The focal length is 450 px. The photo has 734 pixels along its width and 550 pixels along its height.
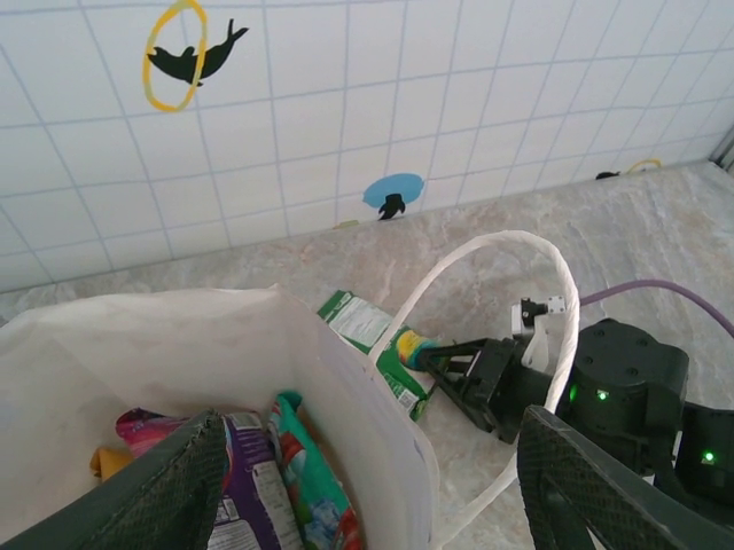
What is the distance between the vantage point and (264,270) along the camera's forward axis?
566 mm

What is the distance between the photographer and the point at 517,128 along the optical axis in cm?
61.7

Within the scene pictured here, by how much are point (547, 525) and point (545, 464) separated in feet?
0.037

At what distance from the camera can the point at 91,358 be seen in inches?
9.21

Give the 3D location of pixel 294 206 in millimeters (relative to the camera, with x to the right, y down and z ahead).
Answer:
(-95, -93, 597)

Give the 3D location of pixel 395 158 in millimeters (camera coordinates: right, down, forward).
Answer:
(39, -155, 589)

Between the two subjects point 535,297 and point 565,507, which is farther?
point 535,297

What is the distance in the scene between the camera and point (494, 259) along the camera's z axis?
23.52 inches

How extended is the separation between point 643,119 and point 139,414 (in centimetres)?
77.5

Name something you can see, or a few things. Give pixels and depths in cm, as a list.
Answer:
- bag (248, 510): 26.4 cm

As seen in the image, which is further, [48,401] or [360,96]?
[360,96]

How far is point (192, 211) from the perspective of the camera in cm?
55.0

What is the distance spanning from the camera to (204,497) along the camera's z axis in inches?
3.32

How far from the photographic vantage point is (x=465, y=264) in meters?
0.589

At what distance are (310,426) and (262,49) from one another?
1.160ft

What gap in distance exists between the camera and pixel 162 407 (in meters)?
0.302

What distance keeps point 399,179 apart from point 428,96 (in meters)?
0.120

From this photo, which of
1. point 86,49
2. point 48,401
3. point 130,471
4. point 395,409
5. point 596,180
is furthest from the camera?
point 596,180
